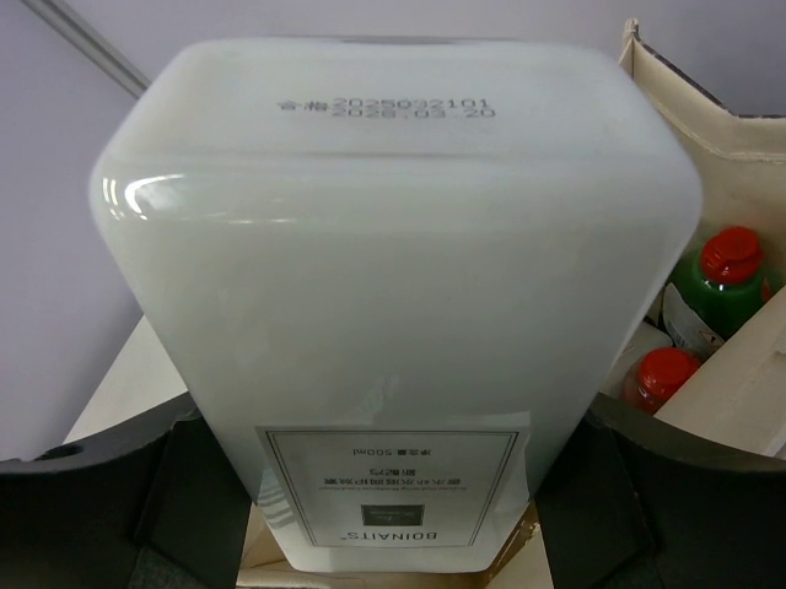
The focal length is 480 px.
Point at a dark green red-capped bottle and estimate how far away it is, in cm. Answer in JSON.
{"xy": [725, 288], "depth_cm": 28.1}
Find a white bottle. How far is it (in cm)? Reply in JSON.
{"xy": [393, 282], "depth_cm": 5.6}
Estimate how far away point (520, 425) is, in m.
0.083
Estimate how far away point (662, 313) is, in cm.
32.6
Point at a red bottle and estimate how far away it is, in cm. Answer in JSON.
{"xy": [660, 374], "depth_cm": 27.7}
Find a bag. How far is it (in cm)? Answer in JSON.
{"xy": [737, 172], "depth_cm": 23.7}
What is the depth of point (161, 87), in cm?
6.2
